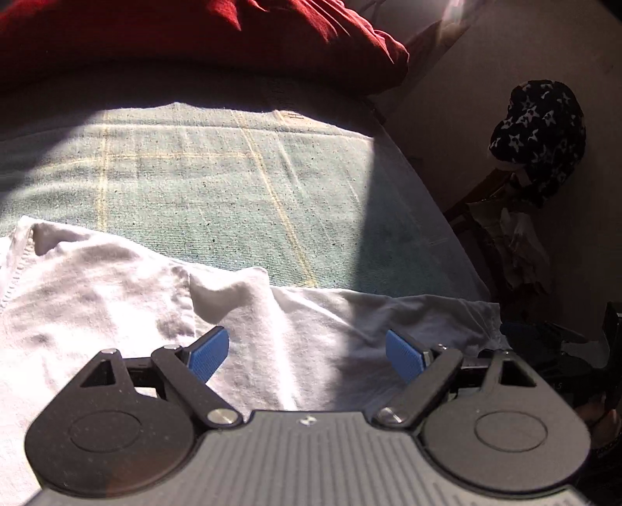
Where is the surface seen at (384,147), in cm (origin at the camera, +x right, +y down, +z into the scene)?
(12.7, -19.3, 44.6)

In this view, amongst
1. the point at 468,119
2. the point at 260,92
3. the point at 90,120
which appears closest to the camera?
the point at 90,120

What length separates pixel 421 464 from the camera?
0.142 ft

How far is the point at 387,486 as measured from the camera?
0.039 m

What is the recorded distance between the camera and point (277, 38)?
32.8 centimetres

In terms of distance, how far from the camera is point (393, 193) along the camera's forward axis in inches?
14.78

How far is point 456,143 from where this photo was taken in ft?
3.838

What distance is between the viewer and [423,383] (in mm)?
73

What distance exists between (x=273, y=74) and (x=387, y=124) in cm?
136.9

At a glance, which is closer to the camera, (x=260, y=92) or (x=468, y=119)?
(x=260, y=92)

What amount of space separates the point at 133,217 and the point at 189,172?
72 mm

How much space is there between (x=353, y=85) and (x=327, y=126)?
0.177 metres

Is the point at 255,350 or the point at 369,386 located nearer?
the point at 255,350

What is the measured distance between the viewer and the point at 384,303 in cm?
26.1

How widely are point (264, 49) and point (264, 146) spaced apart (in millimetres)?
182

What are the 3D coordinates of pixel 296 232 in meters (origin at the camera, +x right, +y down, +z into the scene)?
(-0.010, -0.028, 0.260)

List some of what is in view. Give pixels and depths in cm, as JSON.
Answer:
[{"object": "green-grey checked bed cover", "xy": [233, 175], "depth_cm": 25.9}, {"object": "white garment", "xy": [117, 296], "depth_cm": 15.5}]

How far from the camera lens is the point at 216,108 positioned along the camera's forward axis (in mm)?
295
